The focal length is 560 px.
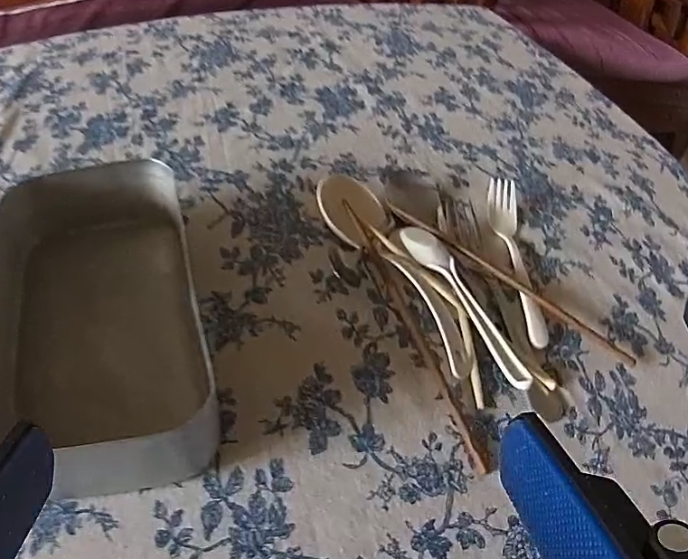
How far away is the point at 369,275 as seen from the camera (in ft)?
1.22

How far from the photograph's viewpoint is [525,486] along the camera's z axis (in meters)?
0.11

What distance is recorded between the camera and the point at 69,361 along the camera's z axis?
0.30 meters

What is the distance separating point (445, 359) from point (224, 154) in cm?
25.6

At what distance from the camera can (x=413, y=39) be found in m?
0.68

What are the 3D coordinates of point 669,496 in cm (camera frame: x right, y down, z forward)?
(19.7, 12.7, 27.2)

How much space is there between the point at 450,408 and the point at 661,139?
1.24 metres

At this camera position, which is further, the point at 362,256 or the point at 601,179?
the point at 601,179

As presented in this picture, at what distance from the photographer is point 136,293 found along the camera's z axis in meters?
0.34

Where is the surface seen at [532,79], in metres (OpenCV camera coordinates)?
(0.239, -0.243, 0.629)

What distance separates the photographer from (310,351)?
1.064 ft

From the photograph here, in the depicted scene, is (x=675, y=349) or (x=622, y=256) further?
(x=622, y=256)

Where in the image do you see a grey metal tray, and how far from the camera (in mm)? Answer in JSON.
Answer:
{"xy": [97, 320], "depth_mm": 321}

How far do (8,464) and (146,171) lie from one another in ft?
0.97

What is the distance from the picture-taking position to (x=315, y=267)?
372mm

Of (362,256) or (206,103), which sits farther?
(206,103)

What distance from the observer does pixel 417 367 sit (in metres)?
0.32

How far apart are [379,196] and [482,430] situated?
0.21 meters
